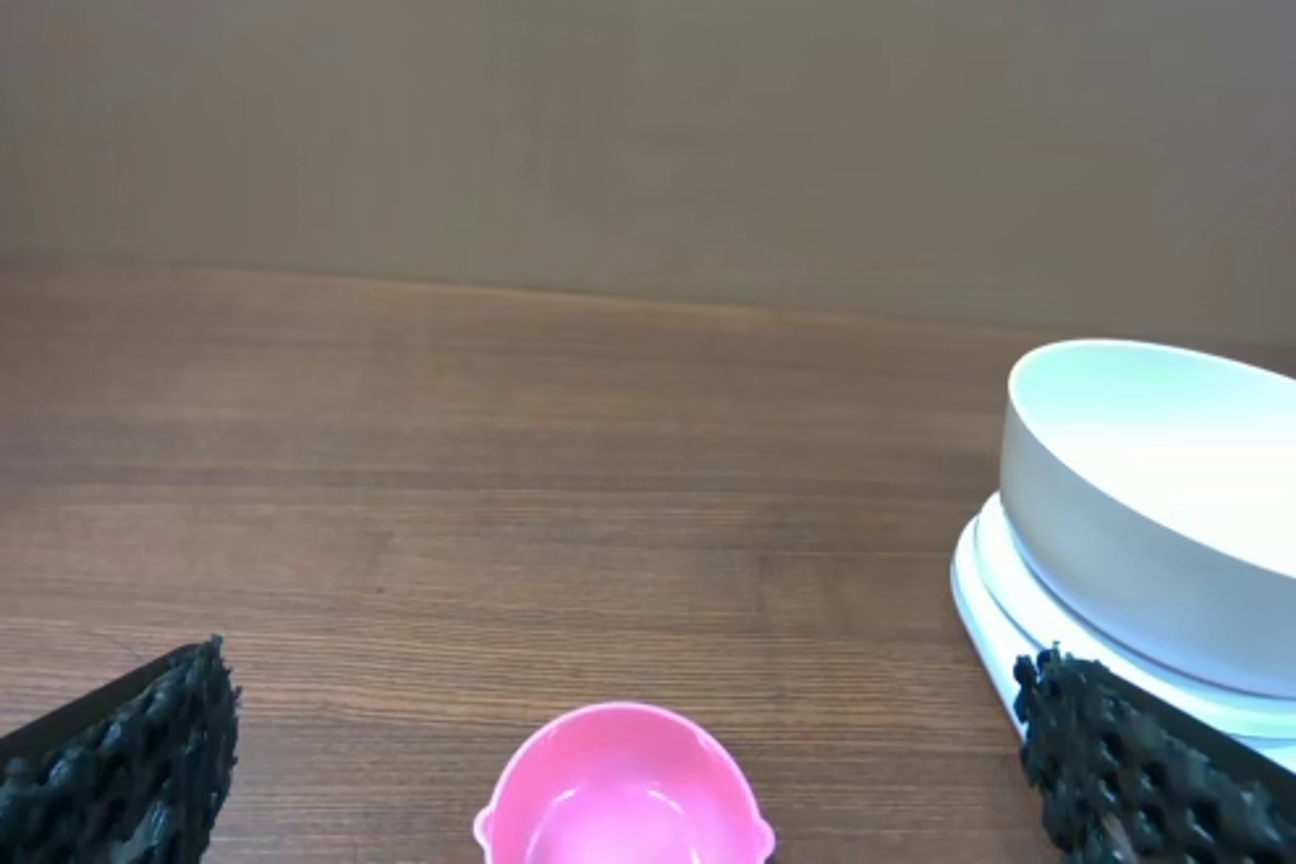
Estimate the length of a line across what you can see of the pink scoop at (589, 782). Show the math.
Physical size ≈ 6.8 cm
Edges: (498, 782), (744, 782)
Size in the image = 744 - 498 = 246 px
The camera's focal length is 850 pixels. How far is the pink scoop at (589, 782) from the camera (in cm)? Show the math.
Depth = focal length · physical size / size in the image = 850 · 6.8 / 246 = 23.5 cm
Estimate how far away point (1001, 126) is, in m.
0.58
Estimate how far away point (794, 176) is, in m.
0.59
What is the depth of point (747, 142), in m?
0.58
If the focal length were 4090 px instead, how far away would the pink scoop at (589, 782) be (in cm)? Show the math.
Depth = focal length · physical size / size in the image = 4090 · 6.8 / 246 = 113.1 cm
